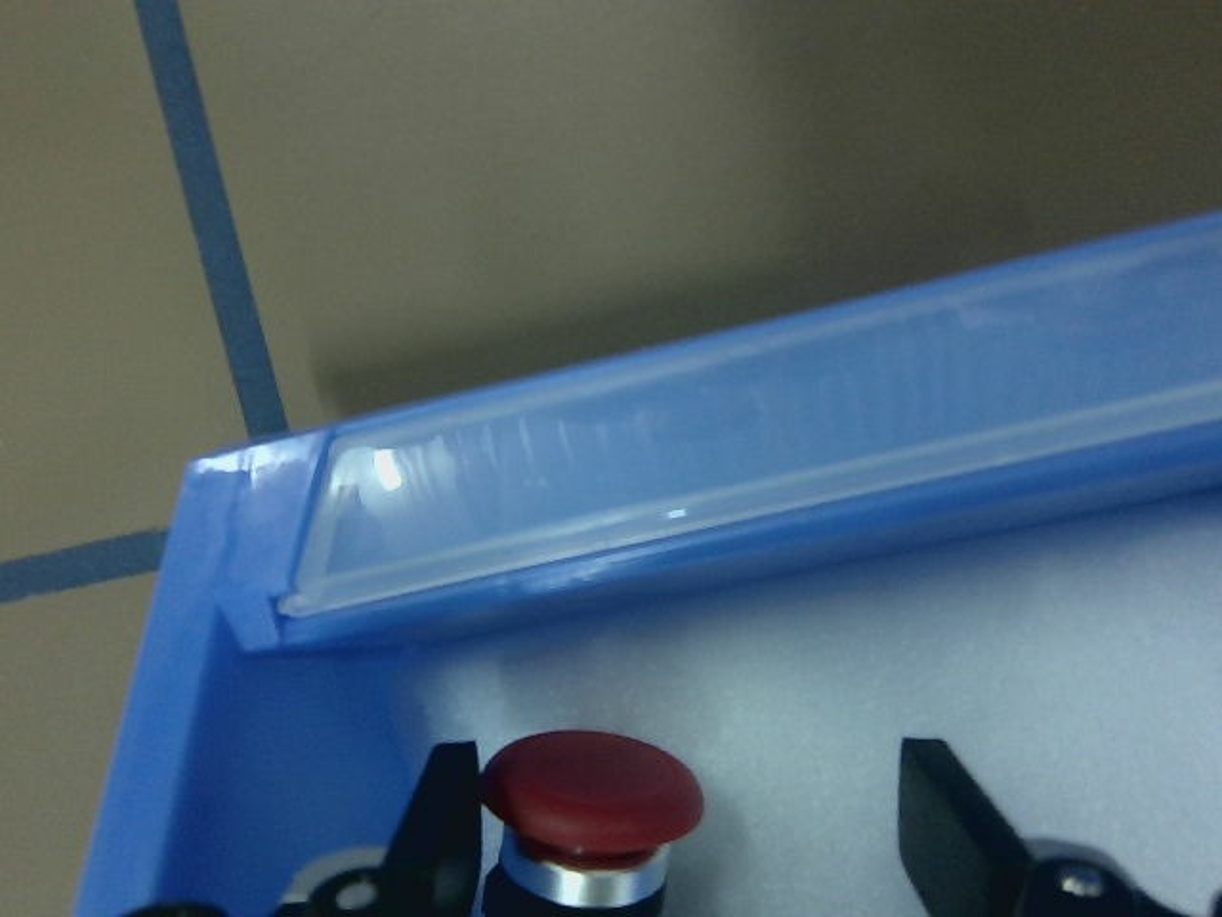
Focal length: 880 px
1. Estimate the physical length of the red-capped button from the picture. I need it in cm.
3.6 centimetres
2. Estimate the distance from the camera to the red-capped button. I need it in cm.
14.0 centimetres
